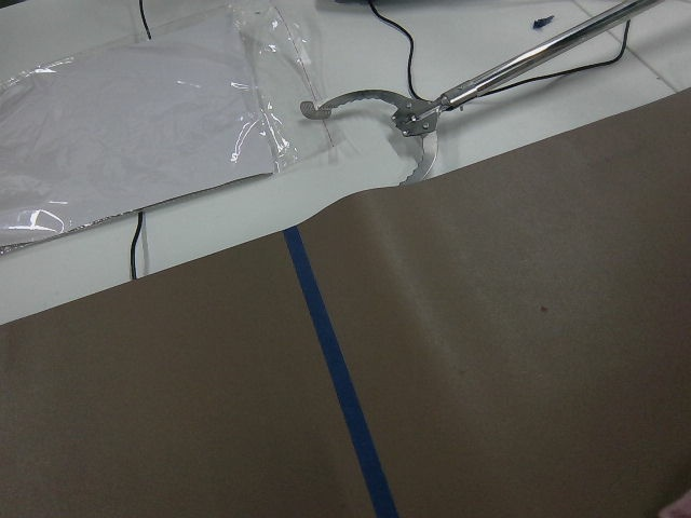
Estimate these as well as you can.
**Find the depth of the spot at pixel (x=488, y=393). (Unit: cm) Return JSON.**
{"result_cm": 26.3}

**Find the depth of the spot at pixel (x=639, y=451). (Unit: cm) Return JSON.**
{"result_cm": 23.9}

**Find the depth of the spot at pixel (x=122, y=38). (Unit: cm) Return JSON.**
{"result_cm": 68.5}

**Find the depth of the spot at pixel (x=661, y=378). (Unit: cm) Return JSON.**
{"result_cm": 25.6}

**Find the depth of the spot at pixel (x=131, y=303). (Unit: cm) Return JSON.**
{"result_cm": 32.3}

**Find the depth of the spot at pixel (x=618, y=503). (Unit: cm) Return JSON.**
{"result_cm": 22.9}

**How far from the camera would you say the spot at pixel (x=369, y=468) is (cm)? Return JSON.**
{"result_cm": 25.1}

